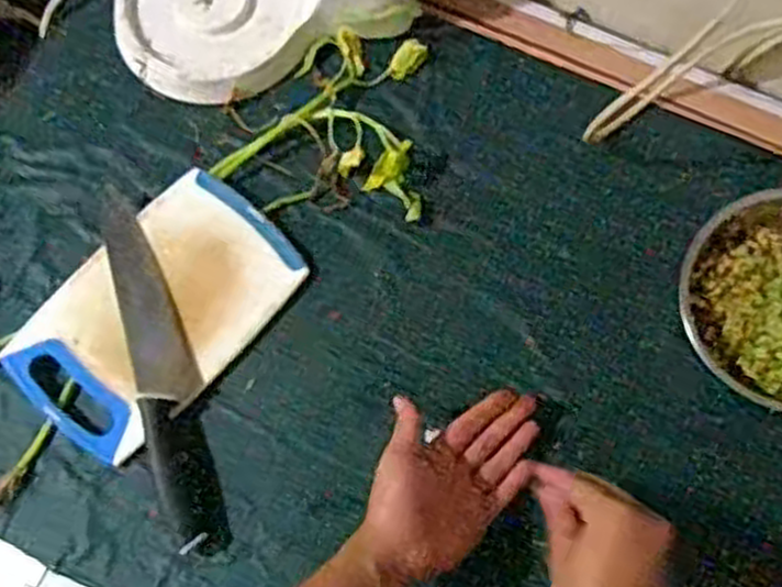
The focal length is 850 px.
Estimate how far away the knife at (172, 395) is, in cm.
69.8
